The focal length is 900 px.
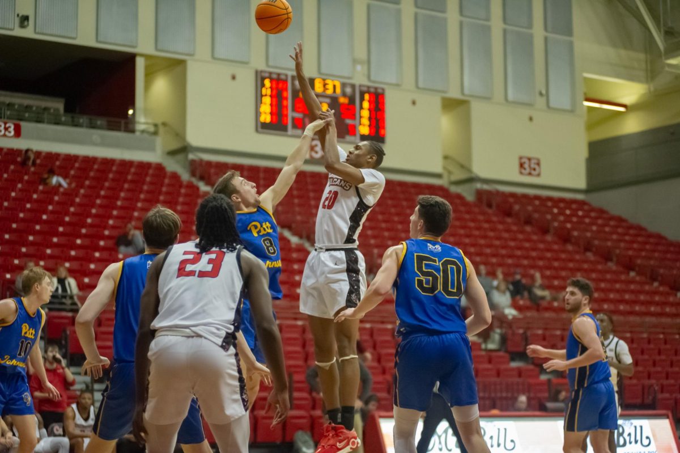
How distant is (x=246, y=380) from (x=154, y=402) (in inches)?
81.3

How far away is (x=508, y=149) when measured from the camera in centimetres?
2506

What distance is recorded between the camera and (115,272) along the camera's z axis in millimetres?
5633

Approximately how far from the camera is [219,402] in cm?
448

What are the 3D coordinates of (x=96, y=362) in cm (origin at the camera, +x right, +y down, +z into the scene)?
(-155, 87, 571)

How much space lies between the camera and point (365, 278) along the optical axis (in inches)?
278

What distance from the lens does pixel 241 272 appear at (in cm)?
465

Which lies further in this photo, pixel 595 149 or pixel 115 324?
pixel 595 149

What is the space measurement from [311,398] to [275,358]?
7.70m

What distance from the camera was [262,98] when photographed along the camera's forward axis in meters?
21.8

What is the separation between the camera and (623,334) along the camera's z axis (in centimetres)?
1684

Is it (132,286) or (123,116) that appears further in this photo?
(123,116)

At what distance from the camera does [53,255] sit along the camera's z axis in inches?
586

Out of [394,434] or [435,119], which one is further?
[435,119]

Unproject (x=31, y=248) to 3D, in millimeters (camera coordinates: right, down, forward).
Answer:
(-5111, 357, 14852)

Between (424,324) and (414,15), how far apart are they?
63.8 feet

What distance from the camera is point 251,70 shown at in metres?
22.0

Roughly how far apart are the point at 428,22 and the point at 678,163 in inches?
309

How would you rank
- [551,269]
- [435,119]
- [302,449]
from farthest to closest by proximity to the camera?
1. [435,119]
2. [551,269]
3. [302,449]

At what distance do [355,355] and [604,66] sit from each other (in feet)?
71.4

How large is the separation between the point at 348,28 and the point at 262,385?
13145mm

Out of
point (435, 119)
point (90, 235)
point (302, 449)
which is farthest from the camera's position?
point (435, 119)

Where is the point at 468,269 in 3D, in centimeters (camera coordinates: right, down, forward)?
(89, 30, 623)
